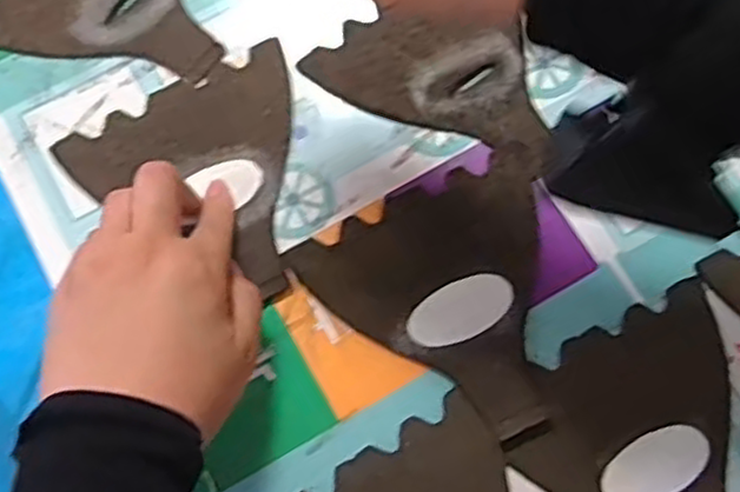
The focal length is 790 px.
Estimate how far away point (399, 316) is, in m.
0.372
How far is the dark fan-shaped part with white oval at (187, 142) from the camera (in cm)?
39.6
